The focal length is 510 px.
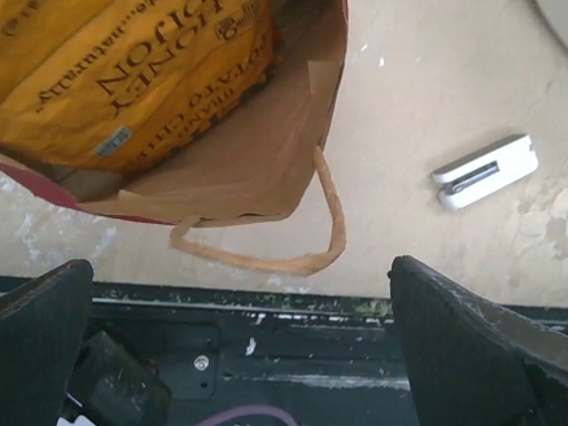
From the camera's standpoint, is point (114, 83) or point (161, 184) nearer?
point (114, 83)

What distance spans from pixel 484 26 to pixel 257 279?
0.34 m

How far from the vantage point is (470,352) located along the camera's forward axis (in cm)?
9.6

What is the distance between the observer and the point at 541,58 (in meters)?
0.52

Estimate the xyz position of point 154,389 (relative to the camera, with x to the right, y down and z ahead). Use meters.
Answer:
(-0.088, 0.120, 0.348)

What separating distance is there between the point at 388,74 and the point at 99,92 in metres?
0.31

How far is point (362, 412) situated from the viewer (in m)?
0.51

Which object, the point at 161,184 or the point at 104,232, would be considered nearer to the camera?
the point at 161,184

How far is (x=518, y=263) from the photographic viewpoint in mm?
543

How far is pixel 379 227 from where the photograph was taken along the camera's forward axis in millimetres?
504

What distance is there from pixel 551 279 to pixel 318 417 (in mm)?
290

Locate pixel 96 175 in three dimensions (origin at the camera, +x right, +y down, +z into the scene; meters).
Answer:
(-0.128, -0.026, 0.338)

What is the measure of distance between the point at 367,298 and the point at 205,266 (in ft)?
0.54

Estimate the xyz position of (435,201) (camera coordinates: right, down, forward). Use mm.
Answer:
(152, -12, 513)

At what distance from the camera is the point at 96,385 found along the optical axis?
1.042ft

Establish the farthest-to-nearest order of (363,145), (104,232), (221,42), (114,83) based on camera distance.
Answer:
1. (363,145)
2. (104,232)
3. (221,42)
4. (114,83)

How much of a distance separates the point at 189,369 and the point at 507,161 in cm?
36.2

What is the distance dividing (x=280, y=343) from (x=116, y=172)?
0.771ft

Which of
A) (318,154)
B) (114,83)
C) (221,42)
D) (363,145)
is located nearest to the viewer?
(318,154)

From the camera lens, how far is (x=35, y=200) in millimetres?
431

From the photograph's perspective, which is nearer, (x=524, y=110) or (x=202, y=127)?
(x=202, y=127)

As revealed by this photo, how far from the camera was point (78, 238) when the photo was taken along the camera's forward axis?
443 mm

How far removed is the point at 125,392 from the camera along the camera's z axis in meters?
0.33
